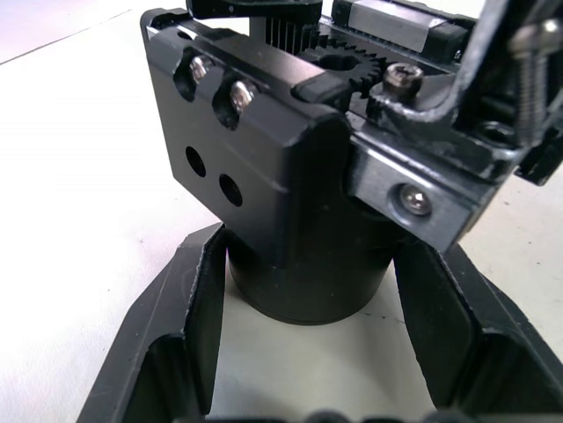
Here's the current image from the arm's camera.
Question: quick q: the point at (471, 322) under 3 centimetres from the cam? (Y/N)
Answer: N.

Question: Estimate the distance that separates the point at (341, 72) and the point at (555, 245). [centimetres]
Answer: 10.4 centimetres.

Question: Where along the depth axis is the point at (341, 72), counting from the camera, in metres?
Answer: 0.063 metres.

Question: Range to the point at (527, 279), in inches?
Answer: 4.2 inches.

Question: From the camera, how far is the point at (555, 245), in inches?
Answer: 4.5 inches.

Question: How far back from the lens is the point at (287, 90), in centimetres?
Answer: 5.2 centimetres.

